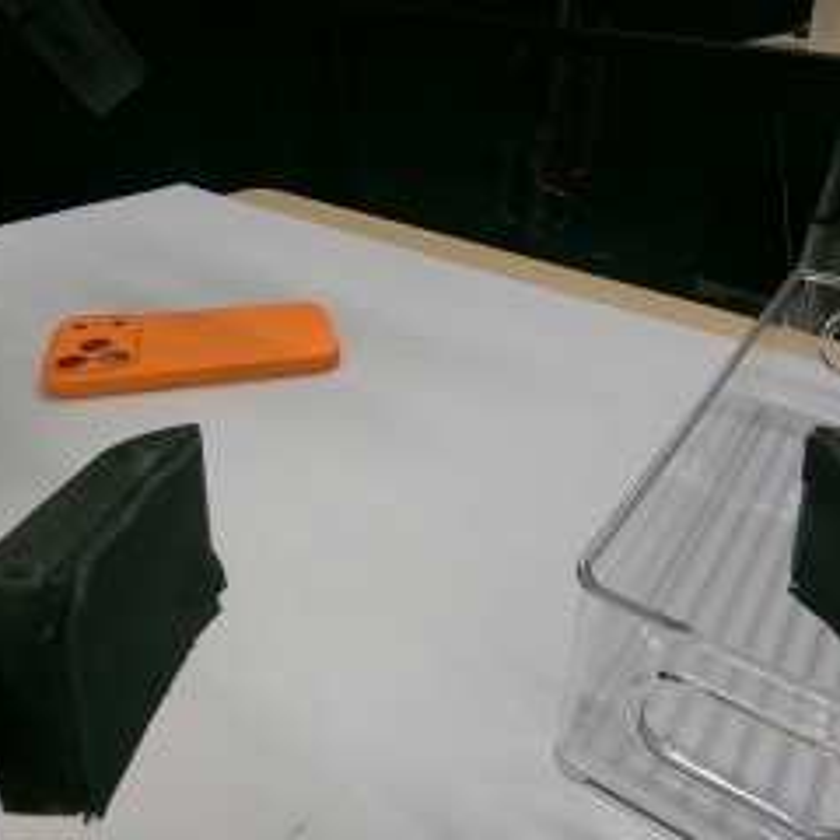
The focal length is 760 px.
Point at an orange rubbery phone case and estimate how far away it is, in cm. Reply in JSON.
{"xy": [113, 355], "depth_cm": 39.7}
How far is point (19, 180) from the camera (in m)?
1.19
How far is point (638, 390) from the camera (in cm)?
40.8
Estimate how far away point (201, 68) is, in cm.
144.2
